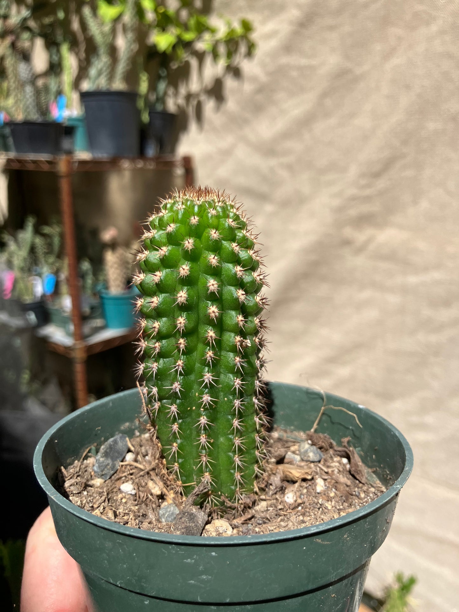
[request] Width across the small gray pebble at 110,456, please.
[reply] The small gray pebble at 110,456: about 0.3in.
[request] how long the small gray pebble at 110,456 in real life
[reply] Maybe 0.7in.
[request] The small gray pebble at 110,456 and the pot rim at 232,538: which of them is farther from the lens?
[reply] the small gray pebble
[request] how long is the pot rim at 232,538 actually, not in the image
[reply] It's 3.5in long.
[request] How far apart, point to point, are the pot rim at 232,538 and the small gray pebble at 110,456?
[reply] Best guess: 2.8in.
